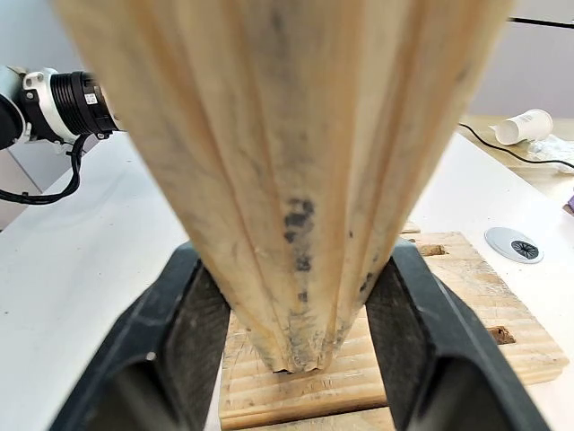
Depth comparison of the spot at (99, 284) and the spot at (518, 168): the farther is the spot at (518, 168).
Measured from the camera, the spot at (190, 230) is 2 inches away.
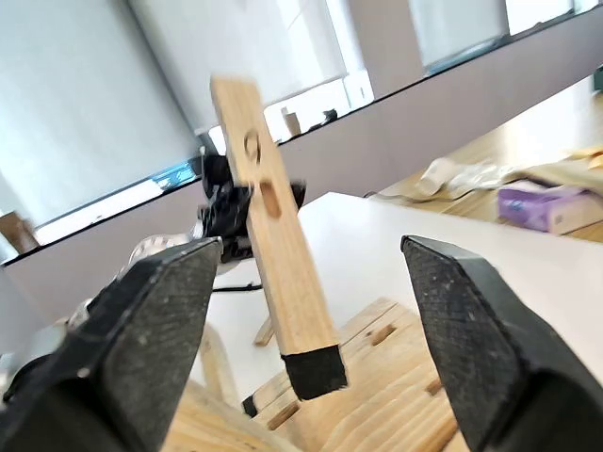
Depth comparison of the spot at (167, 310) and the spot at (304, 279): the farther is the spot at (304, 279).
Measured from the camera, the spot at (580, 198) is 16 inches away.
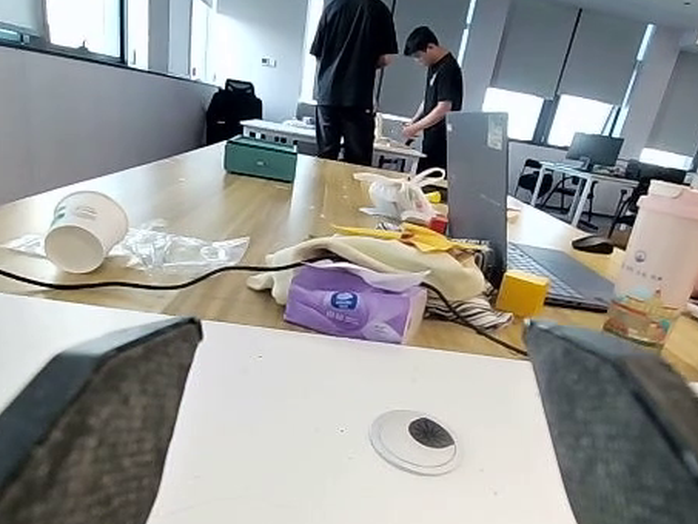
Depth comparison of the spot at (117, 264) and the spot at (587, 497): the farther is the spot at (117, 264).
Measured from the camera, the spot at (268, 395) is 12 inches away.
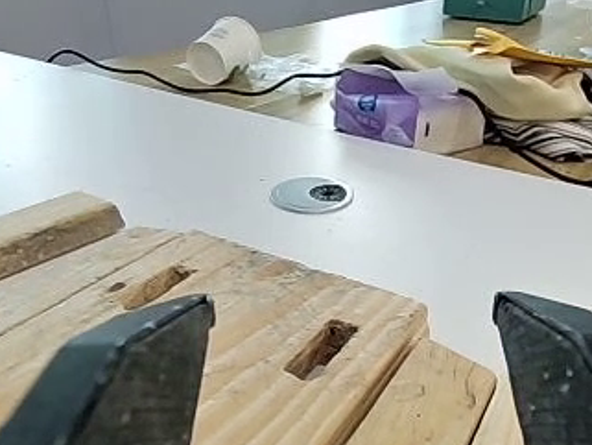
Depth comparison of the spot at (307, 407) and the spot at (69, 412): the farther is the spot at (307, 407).
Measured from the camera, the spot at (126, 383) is 3 inches away.
